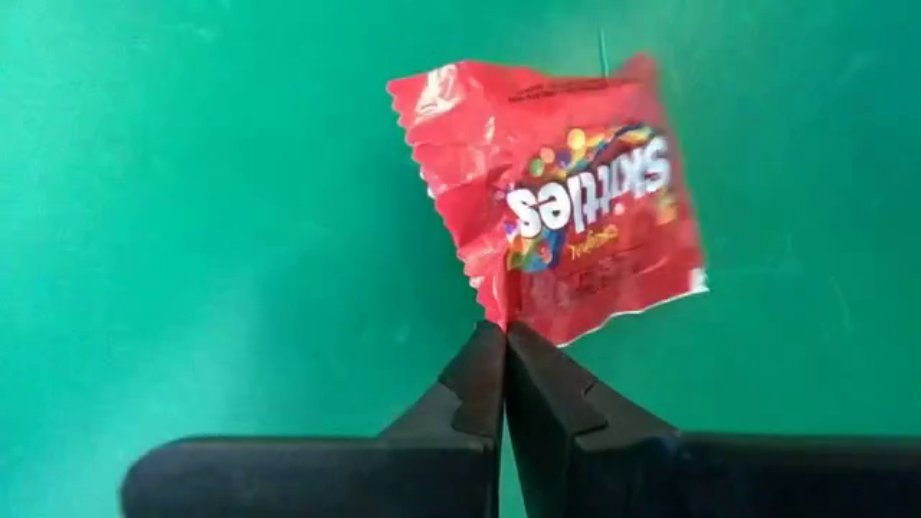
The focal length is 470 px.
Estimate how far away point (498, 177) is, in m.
0.107
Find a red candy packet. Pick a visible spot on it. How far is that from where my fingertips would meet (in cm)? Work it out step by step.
Where the fingertips would meet: pixel (507, 345), depth ≈ 11.0 cm
Red candy packet: pixel (544, 151), depth ≈ 11.0 cm
Forward = object depth − fingertip depth = 11.0 − 11.0 = 0.0 cm
Right of the fingertips ≈ 0.9 cm
Down from the fingertips ≈ -4.5 cm
Total distance = √(forward² + right² + down²) = √(0.0² + 0.9² + (-4.5)²) = 4.6 cm
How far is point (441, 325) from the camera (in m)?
0.137
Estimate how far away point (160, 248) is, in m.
0.130
